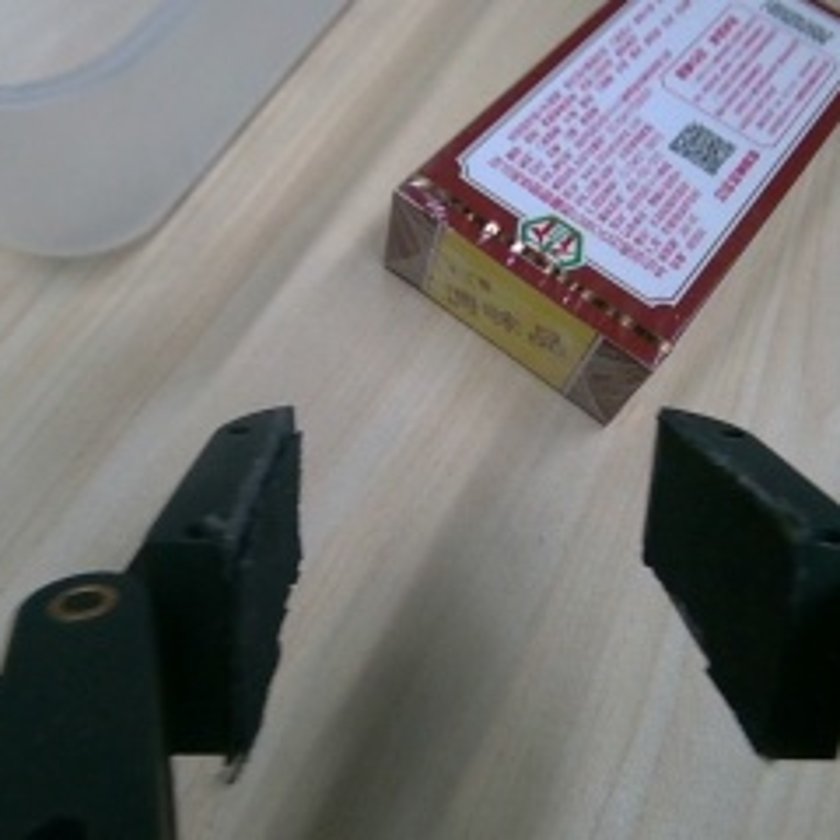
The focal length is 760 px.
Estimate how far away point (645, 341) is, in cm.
13.4
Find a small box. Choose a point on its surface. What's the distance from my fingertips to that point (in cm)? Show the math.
Where the fingertips would meet: at (478, 463), depth ≈ 11.2 cm
Small box: at (575, 218), depth ≈ 14.2 cm
Ahead = object depth - fingertip depth = 14.2 - 11.2 = 3.0 cm
Right of the fingertips ≈ 2.1 cm
Down from the fingertips ≈ -4.4 cm
Straight-line distance = sqrt(ahead^2 + right^2 + down^2) = sqrt(3.0^2 + 2.1^2 + (-4.4)^2) = 5.7 cm
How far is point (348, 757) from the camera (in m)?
0.122
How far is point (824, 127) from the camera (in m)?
0.159
